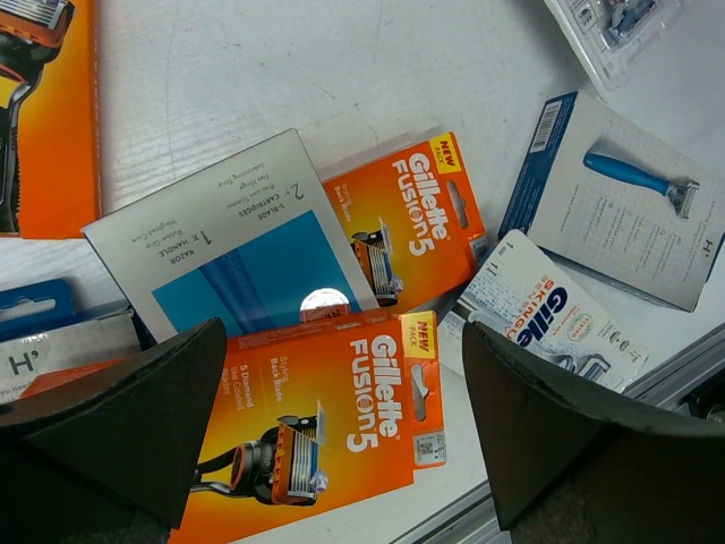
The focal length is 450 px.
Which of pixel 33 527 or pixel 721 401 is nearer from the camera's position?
pixel 33 527

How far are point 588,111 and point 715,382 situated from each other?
325 mm

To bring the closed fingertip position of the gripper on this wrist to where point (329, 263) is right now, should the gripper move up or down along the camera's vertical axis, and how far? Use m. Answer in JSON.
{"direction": "up", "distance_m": 0.024}

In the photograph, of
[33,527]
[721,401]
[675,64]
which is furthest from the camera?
[721,401]

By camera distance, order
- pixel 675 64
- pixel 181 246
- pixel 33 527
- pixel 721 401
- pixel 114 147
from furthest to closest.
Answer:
pixel 721 401, pixel 675 64, pixel 114 147, pixel 181 246, pixel 33 527

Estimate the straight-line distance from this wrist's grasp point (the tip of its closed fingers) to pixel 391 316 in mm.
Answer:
92

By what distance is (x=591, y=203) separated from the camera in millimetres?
322

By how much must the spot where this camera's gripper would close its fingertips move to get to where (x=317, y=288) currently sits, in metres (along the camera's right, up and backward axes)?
(-0.018, 0.011, -0.091)

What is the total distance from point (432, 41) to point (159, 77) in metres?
0.18

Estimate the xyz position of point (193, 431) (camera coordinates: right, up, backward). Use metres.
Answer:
(-0.045, -0.042, -0.120)

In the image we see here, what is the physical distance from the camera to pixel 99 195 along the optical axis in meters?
0.24

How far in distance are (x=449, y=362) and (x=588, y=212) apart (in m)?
0.15

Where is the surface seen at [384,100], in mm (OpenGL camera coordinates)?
(16, 119, -299)

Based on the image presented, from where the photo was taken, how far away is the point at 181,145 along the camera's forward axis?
264 millimetres

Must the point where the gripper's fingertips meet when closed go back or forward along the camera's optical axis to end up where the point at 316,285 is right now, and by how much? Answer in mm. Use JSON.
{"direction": "forward", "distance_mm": 91}

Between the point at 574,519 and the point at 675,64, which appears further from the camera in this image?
the point at 675,64

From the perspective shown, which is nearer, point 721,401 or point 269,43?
point 269,43

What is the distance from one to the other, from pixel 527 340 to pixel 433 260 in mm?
101

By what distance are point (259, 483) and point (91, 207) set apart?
0.551ft

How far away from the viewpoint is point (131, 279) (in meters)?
0.21

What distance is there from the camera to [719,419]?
43.5cm

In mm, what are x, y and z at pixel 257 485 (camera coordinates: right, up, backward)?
(-52, -105, -223)

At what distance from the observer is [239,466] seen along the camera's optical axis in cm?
21.8

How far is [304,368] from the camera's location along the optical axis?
220 mm

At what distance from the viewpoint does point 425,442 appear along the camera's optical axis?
258mm

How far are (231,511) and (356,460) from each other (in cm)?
6.7

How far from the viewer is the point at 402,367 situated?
0.24m
